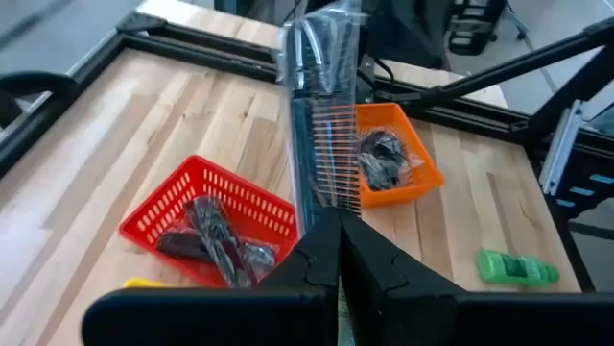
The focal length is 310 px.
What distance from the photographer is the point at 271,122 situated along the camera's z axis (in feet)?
1.937

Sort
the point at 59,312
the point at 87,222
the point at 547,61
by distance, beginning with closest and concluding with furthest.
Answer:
the point at 59,312 < the point at 87,222 < the point at 547,61

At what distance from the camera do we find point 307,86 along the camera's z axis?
0.114 m

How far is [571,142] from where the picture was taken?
0.585 meters

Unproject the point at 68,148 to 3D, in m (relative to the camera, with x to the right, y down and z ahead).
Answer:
(-0.360, -0.041, 0.459)

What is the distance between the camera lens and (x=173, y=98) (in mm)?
586

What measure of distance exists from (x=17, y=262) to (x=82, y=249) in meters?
0.060

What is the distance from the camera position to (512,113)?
2.311ft

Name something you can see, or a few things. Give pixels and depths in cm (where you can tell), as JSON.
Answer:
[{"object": "red basket", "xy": [207, 226], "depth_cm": 37.3}, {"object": "clear wrapper", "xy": [322, 114]}]

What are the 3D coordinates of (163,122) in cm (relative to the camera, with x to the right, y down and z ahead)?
(-25.3, -9.3, 53.7)

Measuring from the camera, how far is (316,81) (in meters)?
0.114

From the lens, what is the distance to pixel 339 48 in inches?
4.38

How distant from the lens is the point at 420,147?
0.519m

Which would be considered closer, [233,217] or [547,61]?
[233,217]

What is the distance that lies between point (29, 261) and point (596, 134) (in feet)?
3.550

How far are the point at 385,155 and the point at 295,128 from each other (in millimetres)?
419

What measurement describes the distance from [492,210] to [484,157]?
156 mm

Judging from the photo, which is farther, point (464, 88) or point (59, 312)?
point (464, 88)
